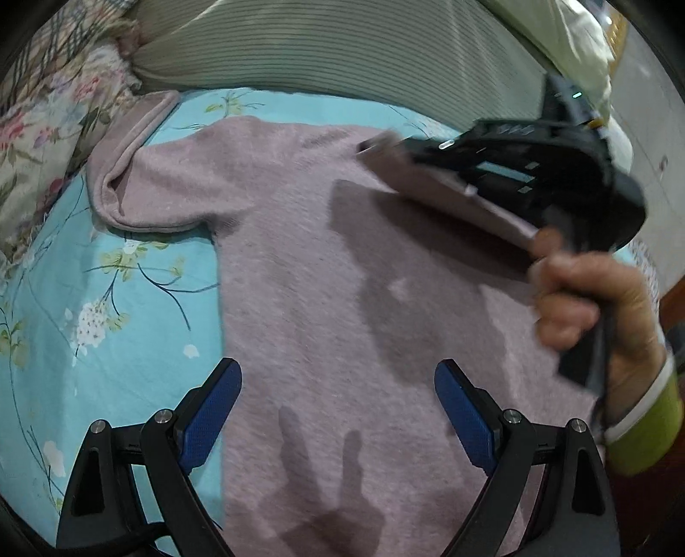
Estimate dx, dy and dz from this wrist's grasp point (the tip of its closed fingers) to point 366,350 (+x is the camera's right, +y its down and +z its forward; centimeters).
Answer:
(2.3, 1.3, 6.8)

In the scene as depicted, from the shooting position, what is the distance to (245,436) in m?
0.144

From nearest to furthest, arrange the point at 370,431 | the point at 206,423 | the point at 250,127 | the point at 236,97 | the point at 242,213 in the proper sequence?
the point at 206,423, the point at 370,431, the point at 242,213, the point at 250,127, the point at 236,97

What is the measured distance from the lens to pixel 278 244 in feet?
0.738

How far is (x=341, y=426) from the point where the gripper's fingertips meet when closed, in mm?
70

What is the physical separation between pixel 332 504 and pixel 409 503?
0.057 m

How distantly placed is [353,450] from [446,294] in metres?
0.165

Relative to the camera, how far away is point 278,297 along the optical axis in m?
0.201

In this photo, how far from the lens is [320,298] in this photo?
211mm

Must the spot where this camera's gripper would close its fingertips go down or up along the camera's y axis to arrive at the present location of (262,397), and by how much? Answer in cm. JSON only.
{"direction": "down", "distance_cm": 3.7}

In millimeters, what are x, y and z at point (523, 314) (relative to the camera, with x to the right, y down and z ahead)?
(216, 31, 250)

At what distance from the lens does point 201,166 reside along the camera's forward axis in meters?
0.253

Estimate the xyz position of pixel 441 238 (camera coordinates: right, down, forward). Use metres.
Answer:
(0.116, -0.055, 0.275)

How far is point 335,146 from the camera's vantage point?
0.299 metres

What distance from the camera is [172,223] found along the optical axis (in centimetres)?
20.6

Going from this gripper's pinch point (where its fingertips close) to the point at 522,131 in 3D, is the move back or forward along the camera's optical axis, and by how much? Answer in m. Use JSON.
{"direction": "back", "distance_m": 0.034}

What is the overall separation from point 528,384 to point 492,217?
175 mm

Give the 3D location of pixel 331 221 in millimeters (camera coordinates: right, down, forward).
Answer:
(-6, -65, 252)

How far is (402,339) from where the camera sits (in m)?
0.209

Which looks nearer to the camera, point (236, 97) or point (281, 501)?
point (281, 501)

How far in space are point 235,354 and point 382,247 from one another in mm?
164

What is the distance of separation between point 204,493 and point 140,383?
9.3 centimetres

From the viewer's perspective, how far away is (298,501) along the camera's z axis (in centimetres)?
12.5

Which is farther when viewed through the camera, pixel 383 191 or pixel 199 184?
pixel 383 191

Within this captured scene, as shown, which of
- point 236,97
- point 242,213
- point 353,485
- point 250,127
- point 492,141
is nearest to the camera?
point 492,141

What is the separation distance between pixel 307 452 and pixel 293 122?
0.388 metres

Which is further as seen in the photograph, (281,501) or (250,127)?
(250,127)
